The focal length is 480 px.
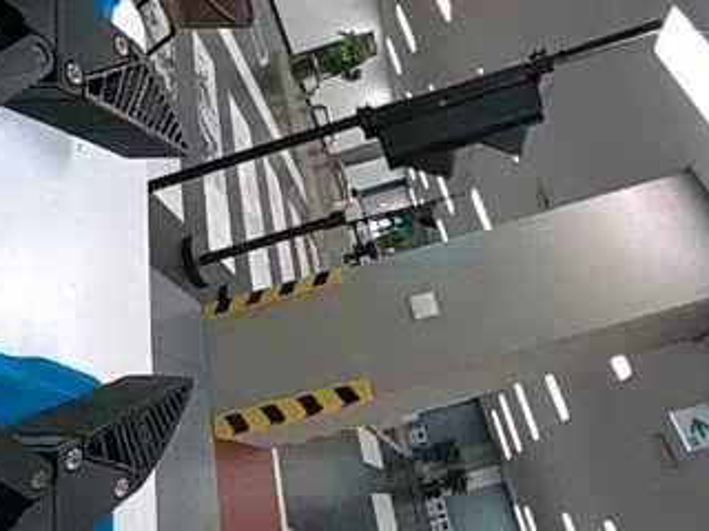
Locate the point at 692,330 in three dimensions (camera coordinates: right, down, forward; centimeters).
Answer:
(183.5, 35.6, 258.1)

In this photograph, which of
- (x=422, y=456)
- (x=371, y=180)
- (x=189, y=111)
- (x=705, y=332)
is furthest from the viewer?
(x=422, y=456)

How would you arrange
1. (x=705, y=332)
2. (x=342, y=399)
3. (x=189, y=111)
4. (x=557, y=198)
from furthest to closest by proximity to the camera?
(x=557, y=198) > (x=189, y=111) > (x=705, y=332) > (x=342, y=399)

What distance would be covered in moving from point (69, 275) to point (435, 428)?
10700 mm

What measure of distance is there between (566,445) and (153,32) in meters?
6.627

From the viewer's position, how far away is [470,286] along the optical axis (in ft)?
7.969

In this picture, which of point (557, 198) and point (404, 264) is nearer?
point (404, 264)

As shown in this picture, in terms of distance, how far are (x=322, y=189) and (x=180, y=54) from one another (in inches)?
191.51

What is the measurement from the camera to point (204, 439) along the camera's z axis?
2258 millimetres

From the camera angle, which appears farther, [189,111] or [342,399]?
[189,111]

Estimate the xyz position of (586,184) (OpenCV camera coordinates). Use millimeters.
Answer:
(1818, -635, 3746)

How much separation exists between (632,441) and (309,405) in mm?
3352

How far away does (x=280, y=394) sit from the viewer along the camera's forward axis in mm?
2367

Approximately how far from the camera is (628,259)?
91.44 inches

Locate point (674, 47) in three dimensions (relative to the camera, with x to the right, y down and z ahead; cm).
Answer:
(152.9, -104.3, 226.1)

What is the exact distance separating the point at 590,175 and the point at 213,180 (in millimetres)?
2832

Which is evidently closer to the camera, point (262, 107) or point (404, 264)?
point (404, 264)

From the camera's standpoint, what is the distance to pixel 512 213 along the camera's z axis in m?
5.788

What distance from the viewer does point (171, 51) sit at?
348.5 cm

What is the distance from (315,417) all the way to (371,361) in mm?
405

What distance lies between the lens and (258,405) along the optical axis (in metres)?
2.366

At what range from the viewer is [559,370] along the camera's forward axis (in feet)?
9.157

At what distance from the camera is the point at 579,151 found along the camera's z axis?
3723mm
